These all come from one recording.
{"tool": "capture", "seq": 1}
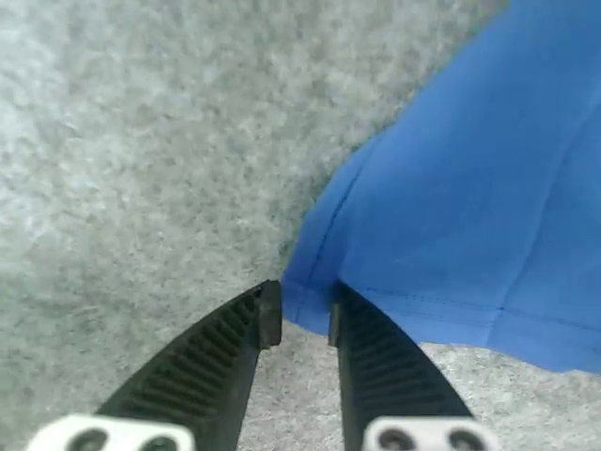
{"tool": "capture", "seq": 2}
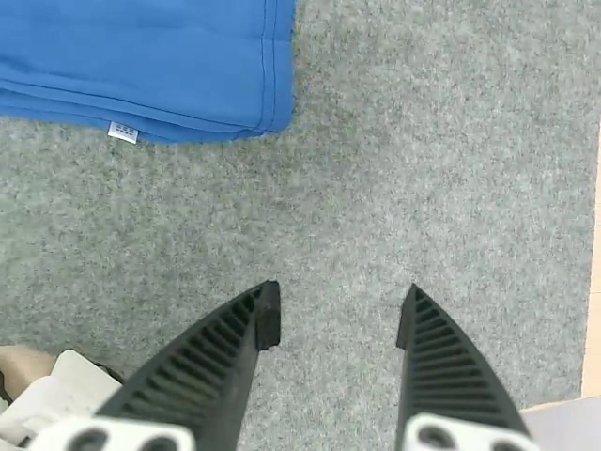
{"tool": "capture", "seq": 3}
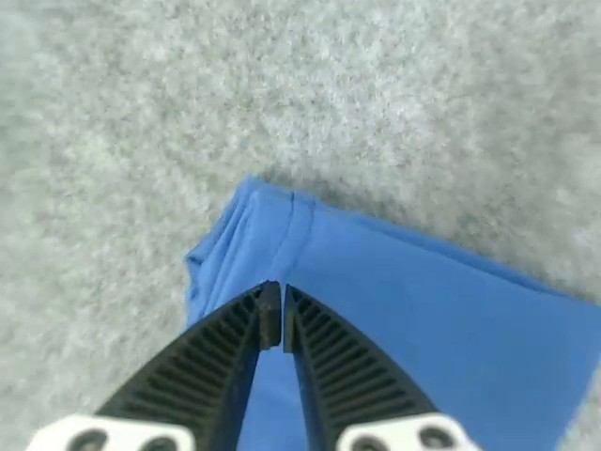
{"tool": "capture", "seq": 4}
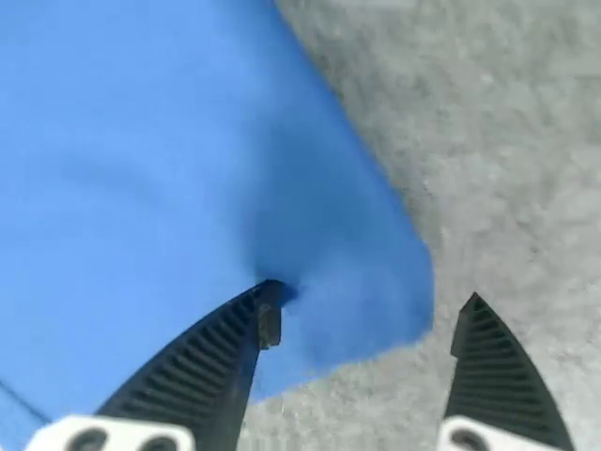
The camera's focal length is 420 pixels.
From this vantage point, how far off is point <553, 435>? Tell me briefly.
Looks like 7.4 cm.
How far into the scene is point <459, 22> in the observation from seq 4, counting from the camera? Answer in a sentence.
The camera is 11.1 cm from point <459, 22> in the observation from seq 4.
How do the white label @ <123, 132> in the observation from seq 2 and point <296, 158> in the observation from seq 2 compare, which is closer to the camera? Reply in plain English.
The white label @ <123, 132> in the observation from seq 2, I think.
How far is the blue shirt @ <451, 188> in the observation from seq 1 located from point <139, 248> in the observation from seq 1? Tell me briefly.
approx 9.0 cm
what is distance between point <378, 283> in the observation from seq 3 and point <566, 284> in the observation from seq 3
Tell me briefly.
roughly 9.8 cm
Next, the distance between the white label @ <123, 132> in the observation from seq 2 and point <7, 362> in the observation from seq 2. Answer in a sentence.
I get 14.1 cm.
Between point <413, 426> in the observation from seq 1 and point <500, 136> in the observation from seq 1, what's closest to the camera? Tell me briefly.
Going with point <413, 426> in the observation from seq 1.
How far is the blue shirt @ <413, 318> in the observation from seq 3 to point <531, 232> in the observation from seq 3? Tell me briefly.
About 6.8 cm, straight-line.
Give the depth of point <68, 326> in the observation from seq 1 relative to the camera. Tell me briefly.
13.2 cm, roughly.
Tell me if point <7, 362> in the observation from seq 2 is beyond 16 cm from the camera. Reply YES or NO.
YES
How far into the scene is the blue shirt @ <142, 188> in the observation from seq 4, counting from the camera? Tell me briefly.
About 13.5 cm from the camera.
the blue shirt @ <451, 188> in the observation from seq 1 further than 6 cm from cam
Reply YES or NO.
YES
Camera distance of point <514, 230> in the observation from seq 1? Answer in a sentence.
It's 12.1 cm away.
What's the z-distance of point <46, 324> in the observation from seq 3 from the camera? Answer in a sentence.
It's about 16.6 cm away.
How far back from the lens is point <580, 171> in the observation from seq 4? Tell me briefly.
Maybe 12.7 cm.
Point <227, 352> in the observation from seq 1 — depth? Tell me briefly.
Maybe 9.7 cm.
